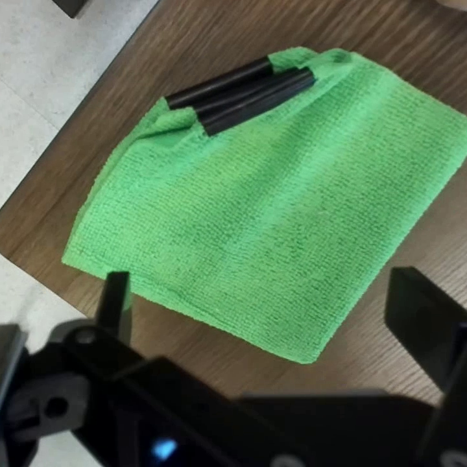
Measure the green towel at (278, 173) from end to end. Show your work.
Actual size ≈ 15.7 cm
Edge pixels: (193, 317), (351, 53)
Size in the image = √((351 − 193)² + (317 − 53)²) = 308 px
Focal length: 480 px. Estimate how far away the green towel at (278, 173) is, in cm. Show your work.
Distance = focal length × actual size ÷ size in the image = 480 × 15.7 ÷ 308 = 24.5 cm
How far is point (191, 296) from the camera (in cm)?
27.0
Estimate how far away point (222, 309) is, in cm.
27.1
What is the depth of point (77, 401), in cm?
11.5
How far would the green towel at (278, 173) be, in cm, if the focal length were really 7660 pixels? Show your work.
Distance = focal length × actual size ÷ size in the image = 7660 × 15.7 ÷ 308 = 390.5 cm
